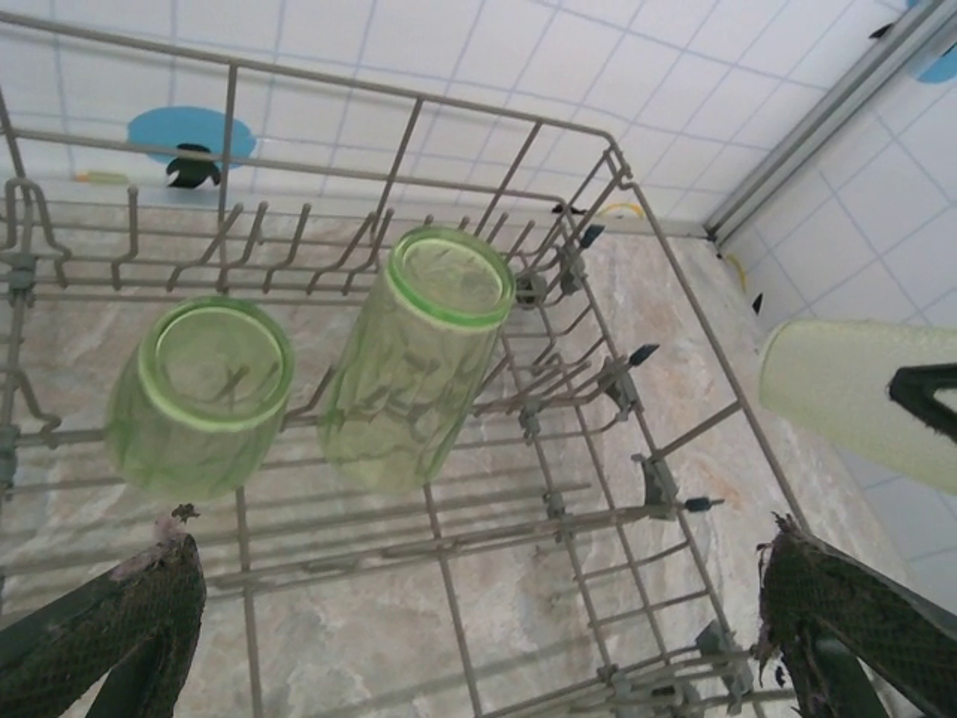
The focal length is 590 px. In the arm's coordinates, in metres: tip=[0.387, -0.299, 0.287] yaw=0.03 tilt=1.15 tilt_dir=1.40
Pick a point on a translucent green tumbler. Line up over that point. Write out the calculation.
Translucent green tumbler: pixel (413, 365)
Where the gripper would land: (268, 713)
Error right in the image: about 0.020 m
Error up in the image: about 0.125 m
Image right, in the arm's axes = (cos(yaw), sin(yaw)) = (cos(0.03), sin(0.03)) = (1.000, 0.030)
Image up, in the arm's axes = (-sin(yaw), cos(yaw)) = (-0.030, 1.000)
Move = error right * image right + error up * image up = 0.020 * (1.000, 0.030) + 0.125 * (-0.030, 1.000) = (0.016, 0.126) m
Target = tip + move = (0.387, -0.299) + (0.016, 0.126) = (0.403, -0.173) m
Distance to move = sqrt(0.016^2 + 0.126^2) = 0.127 m
Lined up before moving (within 0.02 m)? 0.127 >= 0.02, so no
